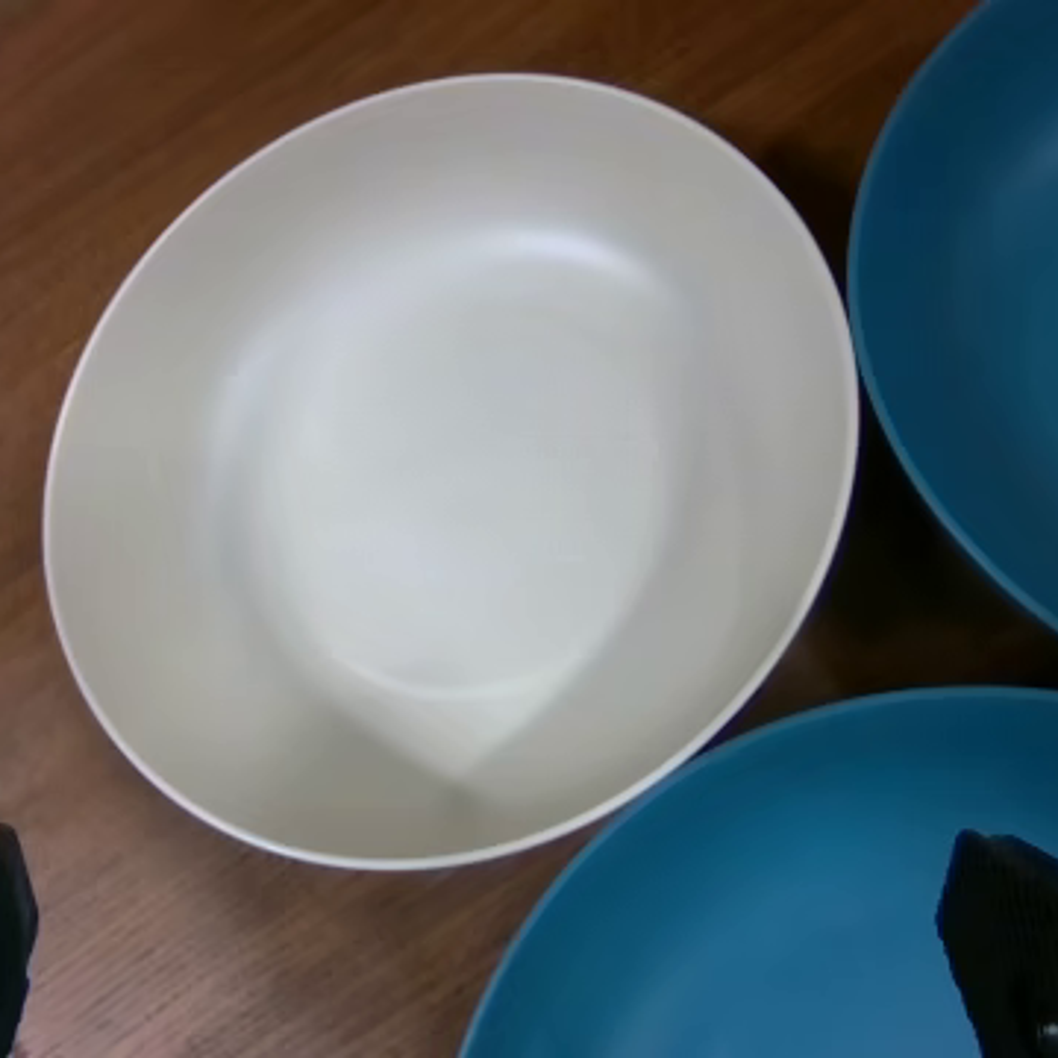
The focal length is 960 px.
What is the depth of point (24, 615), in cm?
29.8
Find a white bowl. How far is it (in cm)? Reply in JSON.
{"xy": [456, 430], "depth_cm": 27.7}
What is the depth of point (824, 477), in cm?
20.3
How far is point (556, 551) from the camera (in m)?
0.26
